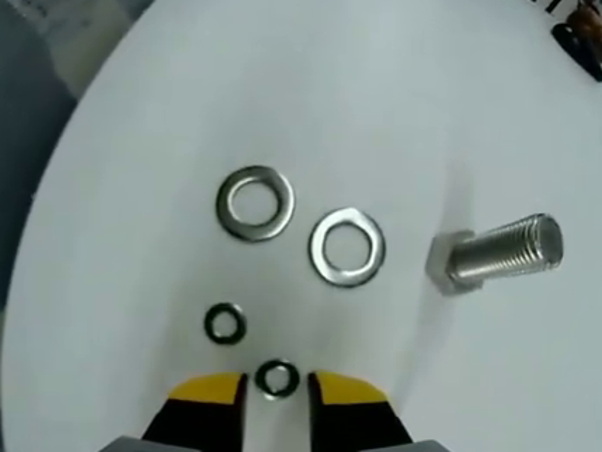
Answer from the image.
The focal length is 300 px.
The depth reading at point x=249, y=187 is 13.6 centimeters.
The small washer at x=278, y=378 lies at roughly 11.7 centimeters from the camera.
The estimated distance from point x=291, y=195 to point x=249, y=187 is 2.0 centimeters.
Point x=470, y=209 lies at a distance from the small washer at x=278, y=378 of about 12.8 centimeters.
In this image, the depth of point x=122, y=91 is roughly 14.6 centimeters.
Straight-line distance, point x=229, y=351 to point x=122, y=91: 16.2 centimeters.
